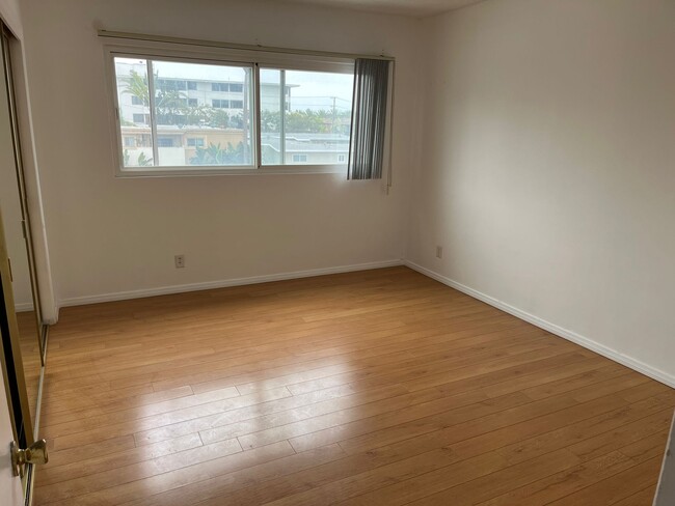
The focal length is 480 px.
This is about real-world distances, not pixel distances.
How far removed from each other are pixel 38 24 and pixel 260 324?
2.68 meters

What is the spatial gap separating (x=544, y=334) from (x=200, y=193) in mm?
3035

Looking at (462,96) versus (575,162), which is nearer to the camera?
(575,162)

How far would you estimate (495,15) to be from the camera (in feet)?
12.8

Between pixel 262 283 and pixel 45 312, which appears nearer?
pixel 45 312

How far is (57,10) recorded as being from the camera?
11.4ft

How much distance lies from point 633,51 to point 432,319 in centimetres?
225

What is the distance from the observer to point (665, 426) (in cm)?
249

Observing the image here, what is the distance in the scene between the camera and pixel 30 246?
10.3ft

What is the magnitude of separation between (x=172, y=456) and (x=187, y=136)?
274cm

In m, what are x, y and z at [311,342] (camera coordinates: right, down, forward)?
(-0.19, 0.63, 3.40)

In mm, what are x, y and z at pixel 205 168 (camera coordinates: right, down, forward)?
(-1153, -737, 4203)

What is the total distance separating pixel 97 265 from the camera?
399cm

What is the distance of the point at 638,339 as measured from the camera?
310 centimetres

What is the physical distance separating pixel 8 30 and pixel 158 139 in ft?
4.27

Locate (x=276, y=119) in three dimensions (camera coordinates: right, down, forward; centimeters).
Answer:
(-55, -121, 439)

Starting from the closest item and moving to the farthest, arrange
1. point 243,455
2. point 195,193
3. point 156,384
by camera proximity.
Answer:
point 243,455 → point 156,384 → point 195,193

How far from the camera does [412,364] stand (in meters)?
3.12

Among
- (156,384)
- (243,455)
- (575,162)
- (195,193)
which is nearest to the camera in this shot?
(243,455)

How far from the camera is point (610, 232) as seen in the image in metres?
3.17

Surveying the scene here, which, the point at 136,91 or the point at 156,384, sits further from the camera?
the point at 136,91

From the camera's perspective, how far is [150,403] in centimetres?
260

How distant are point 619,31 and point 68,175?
3.99 metres
